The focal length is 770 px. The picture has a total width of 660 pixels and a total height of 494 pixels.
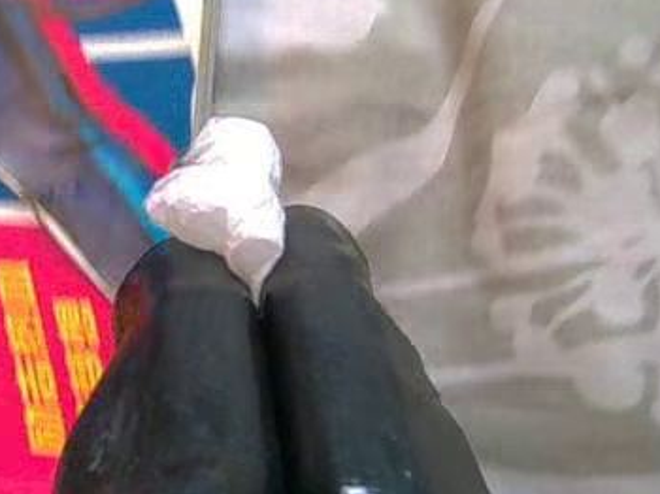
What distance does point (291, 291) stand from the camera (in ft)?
0.247

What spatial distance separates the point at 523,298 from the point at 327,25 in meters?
0.059

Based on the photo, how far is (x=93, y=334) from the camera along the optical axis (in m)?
0.121

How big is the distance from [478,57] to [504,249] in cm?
3.4

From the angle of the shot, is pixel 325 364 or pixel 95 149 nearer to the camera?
pixel 325 364

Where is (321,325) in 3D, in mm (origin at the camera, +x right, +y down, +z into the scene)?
(-1, 7, 69)

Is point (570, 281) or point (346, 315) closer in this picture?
point (346, 315)

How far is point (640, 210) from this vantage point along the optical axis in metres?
0.139

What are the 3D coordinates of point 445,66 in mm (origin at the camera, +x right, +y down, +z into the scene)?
(19, -31, 137)

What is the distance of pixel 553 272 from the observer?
5.54 inches

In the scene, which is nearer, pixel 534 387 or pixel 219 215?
pixel 219 215

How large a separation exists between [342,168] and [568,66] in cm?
4.1

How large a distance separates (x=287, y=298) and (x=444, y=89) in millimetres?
75

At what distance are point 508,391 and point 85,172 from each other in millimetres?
85

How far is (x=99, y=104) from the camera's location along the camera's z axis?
0.413ft

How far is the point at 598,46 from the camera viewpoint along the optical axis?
0.446ft

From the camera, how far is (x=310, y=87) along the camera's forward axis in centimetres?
13.5

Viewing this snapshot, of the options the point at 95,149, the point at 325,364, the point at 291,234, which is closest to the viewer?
the point at 325,364

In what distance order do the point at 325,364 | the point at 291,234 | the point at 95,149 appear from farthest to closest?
1. the point at 95,149
2. the point at 291,234
3. the point at 325,364

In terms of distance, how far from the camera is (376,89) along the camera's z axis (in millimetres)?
137

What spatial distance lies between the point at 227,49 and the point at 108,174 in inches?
1.16

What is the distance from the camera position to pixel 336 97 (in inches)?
5.36

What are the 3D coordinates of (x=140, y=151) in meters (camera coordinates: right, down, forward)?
(-0.031, -0.016, 0.124)
